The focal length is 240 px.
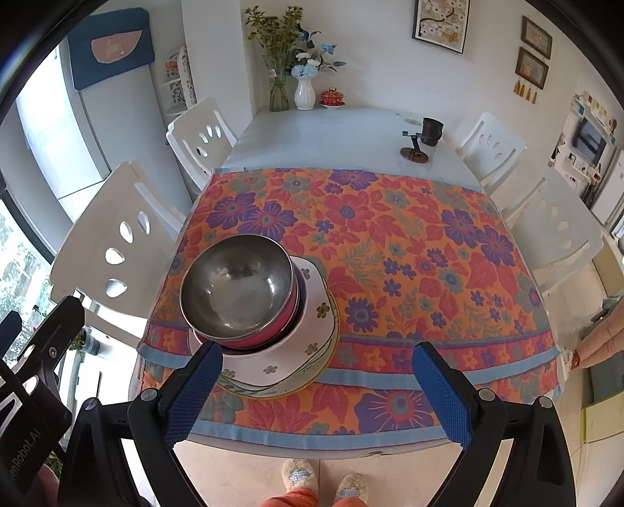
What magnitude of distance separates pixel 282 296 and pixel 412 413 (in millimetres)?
224

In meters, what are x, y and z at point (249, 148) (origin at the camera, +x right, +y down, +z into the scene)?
(-0.203, -0.400, 0.657)

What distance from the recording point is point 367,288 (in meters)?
0.360

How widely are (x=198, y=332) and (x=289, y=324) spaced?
87 millimetres

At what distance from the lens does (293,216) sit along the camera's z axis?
0.449 metres

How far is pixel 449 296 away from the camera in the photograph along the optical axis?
348 mm

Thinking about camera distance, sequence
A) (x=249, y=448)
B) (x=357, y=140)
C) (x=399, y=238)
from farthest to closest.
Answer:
(x=357, y=140) → (x=399, y=238) → (x=249, y=448)

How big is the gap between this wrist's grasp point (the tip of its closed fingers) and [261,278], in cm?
13.6

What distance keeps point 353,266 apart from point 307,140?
51.8 cm

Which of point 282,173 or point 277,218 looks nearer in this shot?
point 277,218

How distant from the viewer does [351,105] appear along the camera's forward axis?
3.053ft

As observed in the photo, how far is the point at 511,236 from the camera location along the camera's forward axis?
0.434 m

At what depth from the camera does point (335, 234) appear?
42.3cm

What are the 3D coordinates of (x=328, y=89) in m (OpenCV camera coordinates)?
(0.065, -0.863, 0.863)

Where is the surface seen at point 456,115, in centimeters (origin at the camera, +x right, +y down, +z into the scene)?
(75.0, -84.9, 88.7)

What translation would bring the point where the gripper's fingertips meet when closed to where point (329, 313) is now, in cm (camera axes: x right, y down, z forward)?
(1.7, 0.8, 15.6)

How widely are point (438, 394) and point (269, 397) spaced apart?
21.4cm

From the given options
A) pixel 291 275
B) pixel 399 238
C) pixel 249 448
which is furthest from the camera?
pixel 399 238

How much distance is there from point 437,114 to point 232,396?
1393mm

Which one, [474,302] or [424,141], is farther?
[424,141]

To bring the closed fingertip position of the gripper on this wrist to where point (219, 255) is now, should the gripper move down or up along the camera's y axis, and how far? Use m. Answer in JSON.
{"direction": "up", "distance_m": 0.059}

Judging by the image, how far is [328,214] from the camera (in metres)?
0.454

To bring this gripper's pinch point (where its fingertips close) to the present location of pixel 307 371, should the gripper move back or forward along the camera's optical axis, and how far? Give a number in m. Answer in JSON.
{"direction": "forward", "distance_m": 0.127}

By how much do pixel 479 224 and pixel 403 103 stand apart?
0.855m

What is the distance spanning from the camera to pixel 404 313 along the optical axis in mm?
335

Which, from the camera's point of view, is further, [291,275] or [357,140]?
[357,140]

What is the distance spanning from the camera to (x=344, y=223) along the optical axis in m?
0.440
